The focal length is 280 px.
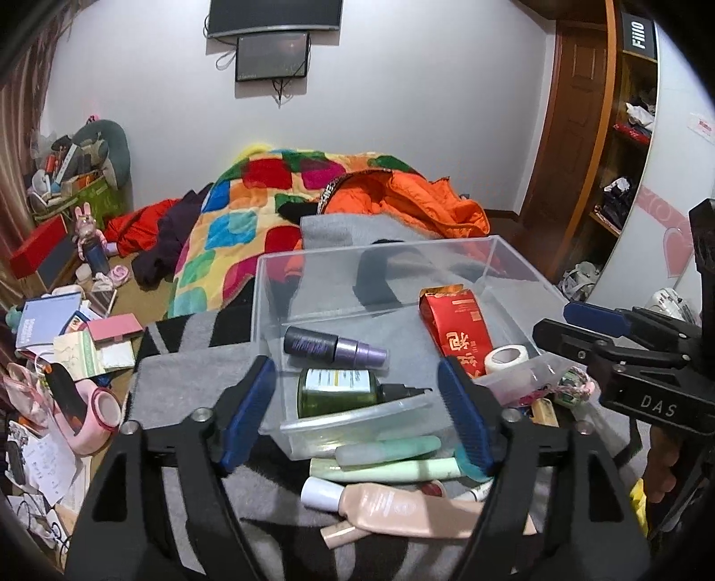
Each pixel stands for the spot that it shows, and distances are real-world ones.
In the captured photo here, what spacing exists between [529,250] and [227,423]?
2314mm

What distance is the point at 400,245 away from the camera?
0.852ft

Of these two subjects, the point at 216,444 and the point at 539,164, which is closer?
the point at 216,444

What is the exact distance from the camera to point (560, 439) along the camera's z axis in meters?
0.057

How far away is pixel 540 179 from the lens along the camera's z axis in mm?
1835

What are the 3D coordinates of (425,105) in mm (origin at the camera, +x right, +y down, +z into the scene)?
(447, -1214, 1491)

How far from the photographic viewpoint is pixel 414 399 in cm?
13.4

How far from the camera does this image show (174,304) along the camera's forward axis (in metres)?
0.466

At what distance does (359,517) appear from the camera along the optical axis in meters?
0.120

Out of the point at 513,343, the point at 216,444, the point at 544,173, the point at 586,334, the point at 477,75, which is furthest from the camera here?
the point at 544,173

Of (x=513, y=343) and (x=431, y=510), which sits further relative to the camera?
(x=513, y=343)

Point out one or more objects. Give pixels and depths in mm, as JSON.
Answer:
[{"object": "purple bottle", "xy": [335, 348], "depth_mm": 220}]

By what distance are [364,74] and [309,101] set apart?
37.3 centimetres

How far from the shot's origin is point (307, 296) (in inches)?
10.63

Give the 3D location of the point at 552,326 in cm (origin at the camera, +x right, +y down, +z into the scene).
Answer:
(11.6, 2.2, 13.3)

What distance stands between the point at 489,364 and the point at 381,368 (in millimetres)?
94

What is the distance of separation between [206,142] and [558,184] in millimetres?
2534

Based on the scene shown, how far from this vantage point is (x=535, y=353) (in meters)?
0.236
